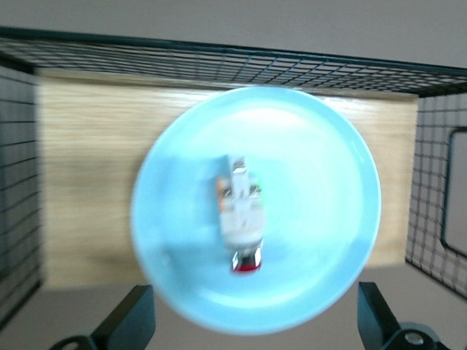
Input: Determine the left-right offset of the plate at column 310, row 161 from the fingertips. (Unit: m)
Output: 0.035 meters to the right
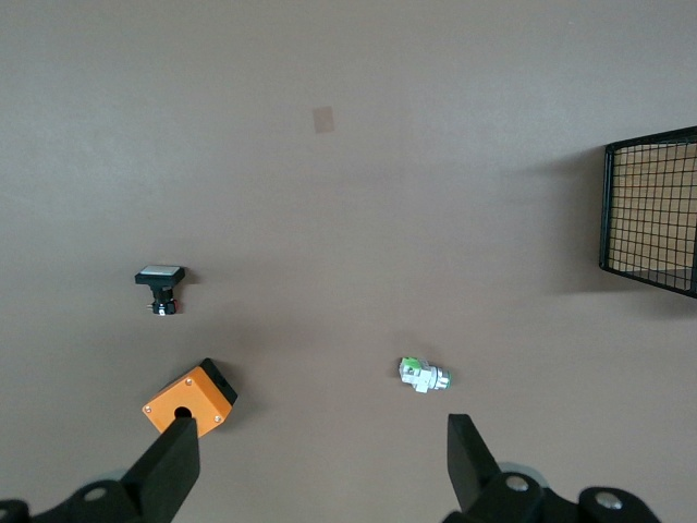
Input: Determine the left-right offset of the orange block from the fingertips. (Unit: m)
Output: 0.171 meters to the left
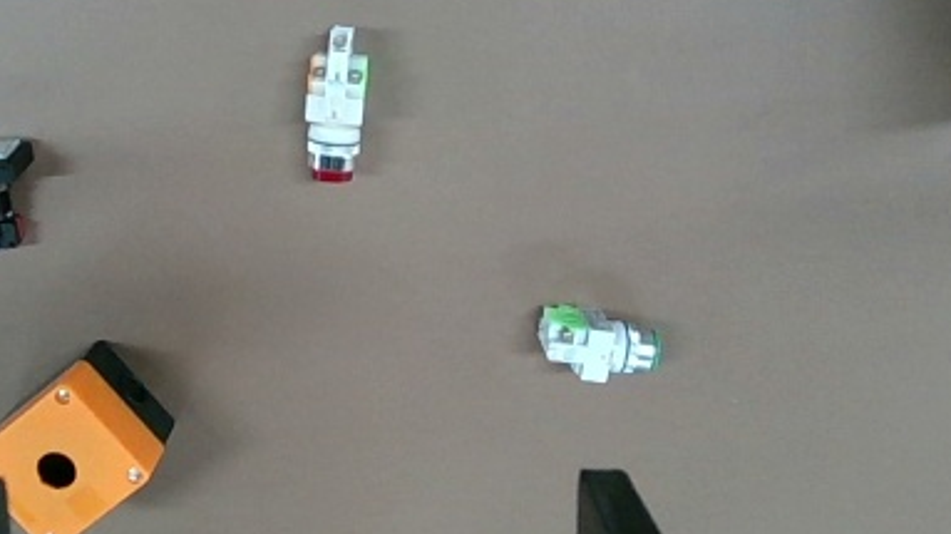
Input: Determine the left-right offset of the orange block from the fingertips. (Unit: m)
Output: 0.139 meters to the left
